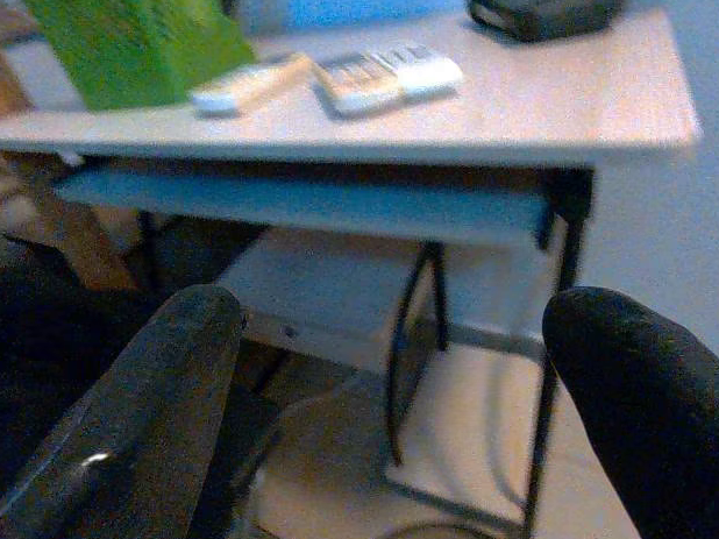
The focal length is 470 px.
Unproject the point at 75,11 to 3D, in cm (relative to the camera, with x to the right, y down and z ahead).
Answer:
(-25.4, -23.1, 41.5)

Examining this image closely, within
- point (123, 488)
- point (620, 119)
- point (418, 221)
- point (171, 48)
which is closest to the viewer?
point (123, 488)

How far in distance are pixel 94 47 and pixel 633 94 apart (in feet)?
1.483

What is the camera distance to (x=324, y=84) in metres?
0.360

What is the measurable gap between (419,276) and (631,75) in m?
0.470

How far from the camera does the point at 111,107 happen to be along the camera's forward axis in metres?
0.470

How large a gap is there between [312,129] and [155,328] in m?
0.273

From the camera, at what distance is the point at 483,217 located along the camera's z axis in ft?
1.057

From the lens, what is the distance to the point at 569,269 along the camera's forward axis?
1.366 ft

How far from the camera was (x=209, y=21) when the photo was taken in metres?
0.483

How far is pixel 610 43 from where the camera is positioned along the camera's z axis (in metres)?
0.379

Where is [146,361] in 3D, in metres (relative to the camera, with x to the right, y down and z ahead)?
(-0.031, 0.013, 0.067)

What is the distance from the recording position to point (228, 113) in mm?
392

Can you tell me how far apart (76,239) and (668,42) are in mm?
677

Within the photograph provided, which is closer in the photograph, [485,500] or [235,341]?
[235,341]

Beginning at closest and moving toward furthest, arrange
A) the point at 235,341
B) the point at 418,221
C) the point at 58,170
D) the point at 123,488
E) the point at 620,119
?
the point at 123,488, the point at 235,341, the point at 620,119, the point at 418,221, the point at 58,170

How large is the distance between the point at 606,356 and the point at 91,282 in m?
0.708

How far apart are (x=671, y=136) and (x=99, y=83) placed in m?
0.483

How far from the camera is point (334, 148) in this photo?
0.994 ft

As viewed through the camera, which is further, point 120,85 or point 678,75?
point 120,85

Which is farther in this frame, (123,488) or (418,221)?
(418,221)

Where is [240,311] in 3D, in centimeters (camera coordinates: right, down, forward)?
(-2.5, 0.9, 9.8)

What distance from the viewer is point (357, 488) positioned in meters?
0.852
